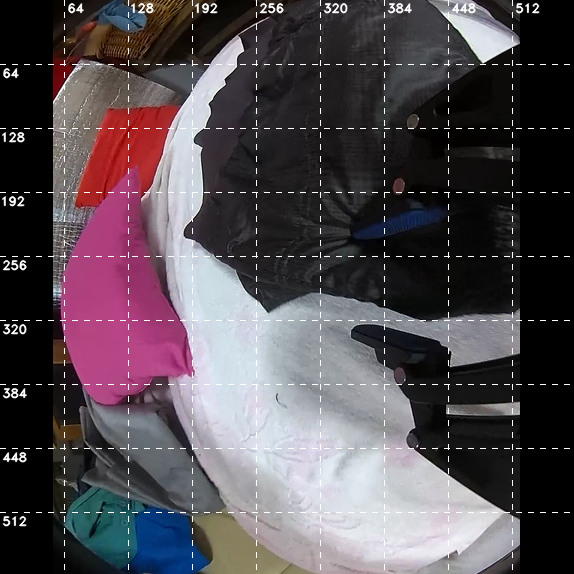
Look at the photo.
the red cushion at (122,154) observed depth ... 52 centimeters.
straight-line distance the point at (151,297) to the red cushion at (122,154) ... 62 centimeters.
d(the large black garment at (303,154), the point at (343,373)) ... 15 centimeters.
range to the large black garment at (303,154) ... 12 centimeters.
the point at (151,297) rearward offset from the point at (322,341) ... 13 centimeters.
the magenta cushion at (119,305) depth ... 26 centimeters.
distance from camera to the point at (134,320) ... 27 centimeters.
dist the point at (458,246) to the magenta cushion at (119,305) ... 37 centimeters.
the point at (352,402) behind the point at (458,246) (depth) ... 7 centimeters.
